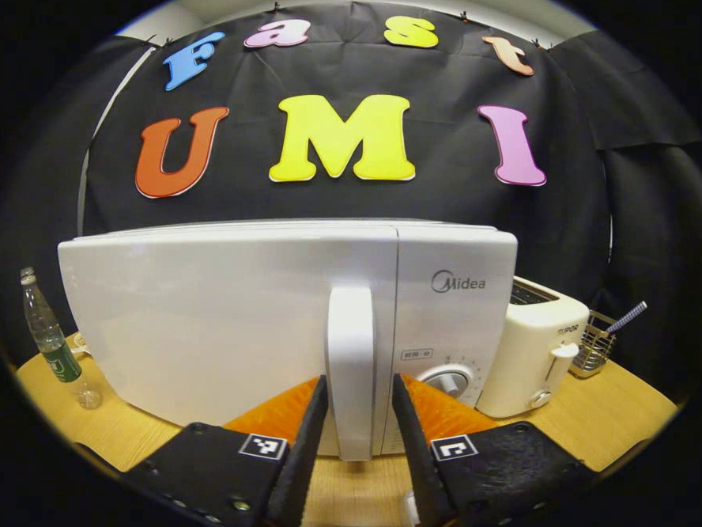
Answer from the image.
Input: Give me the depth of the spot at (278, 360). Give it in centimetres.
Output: Around 13.9 cm
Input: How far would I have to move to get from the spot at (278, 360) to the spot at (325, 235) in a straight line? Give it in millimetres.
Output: Around 89 mm
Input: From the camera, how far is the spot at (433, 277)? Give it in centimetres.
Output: Around 12.8 cm
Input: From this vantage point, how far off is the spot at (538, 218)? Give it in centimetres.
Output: Around 54.6 cm
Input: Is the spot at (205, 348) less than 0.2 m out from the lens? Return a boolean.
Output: True
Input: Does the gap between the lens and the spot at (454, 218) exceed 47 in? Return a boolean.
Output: False
